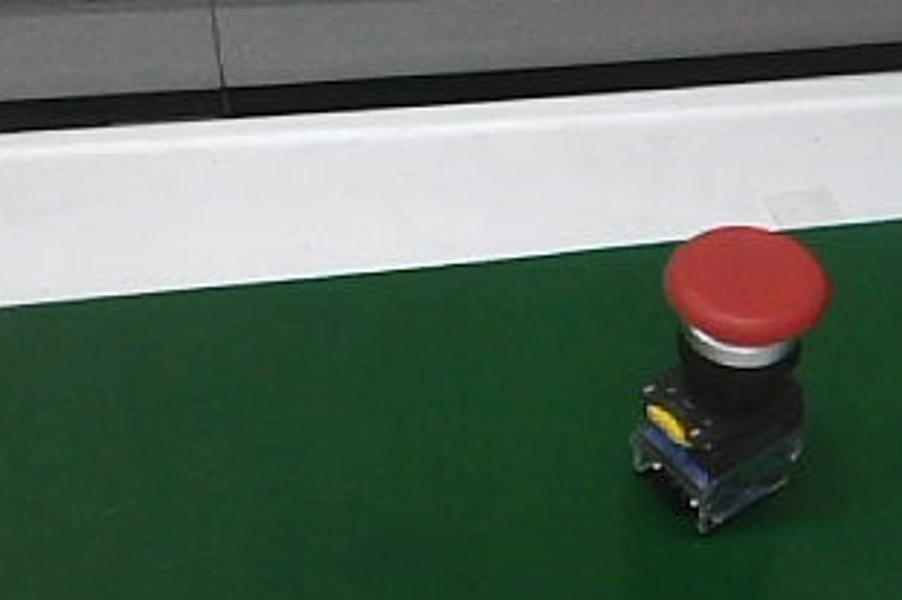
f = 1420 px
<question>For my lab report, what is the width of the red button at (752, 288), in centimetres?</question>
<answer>3.8 centimetres</answer>
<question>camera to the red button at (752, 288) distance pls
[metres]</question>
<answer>0.330 metres</answer>
